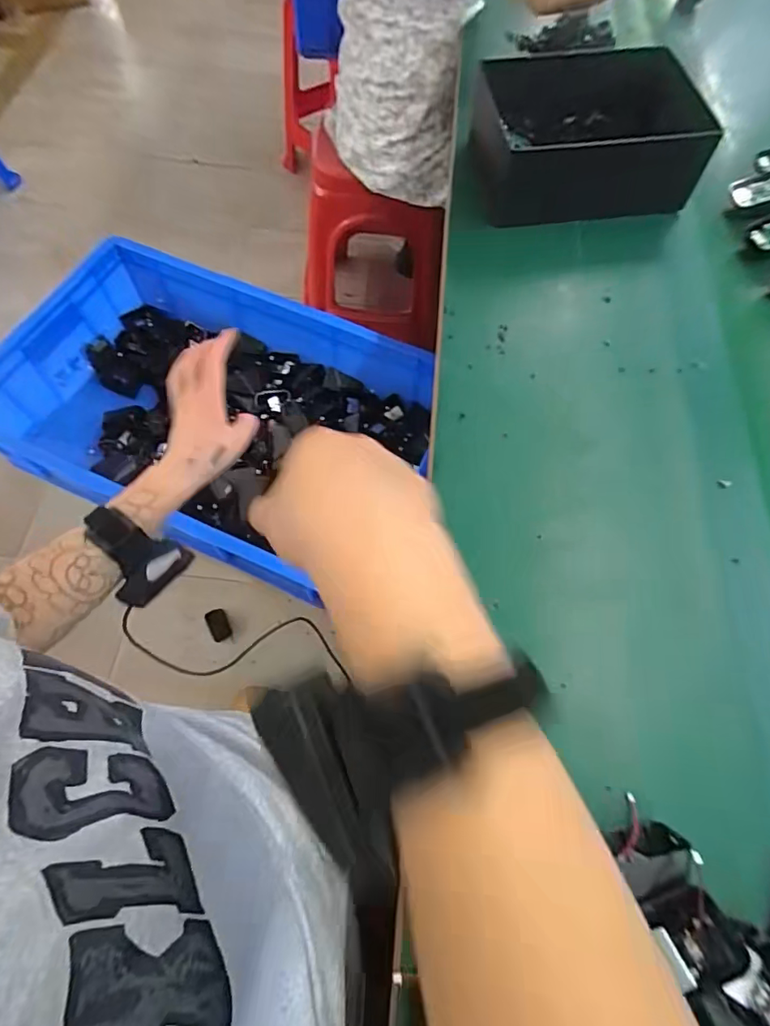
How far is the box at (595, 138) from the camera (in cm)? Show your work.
Opposite edges: (469, 136), (722, 136)
Physical size ≈ 30.7 cm
Size in the image = 722 - 469 = 253 px
Focal length ≈ 500 px
Distance from the camera = focal length × physical size / size in the image = 500 × 30.7 / 253 = 60.7 cm
